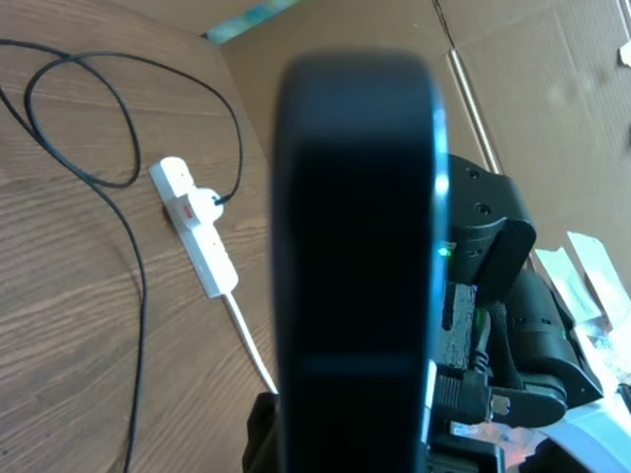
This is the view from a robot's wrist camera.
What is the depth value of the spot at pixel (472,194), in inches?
8.2 inches
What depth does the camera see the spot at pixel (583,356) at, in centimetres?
26.2 centimetres
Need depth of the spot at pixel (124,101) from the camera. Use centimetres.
68.4 centimetres
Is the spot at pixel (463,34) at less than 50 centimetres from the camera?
no
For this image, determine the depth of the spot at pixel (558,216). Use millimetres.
898 millimetres
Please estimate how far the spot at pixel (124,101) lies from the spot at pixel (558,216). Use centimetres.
78.7 centimetres
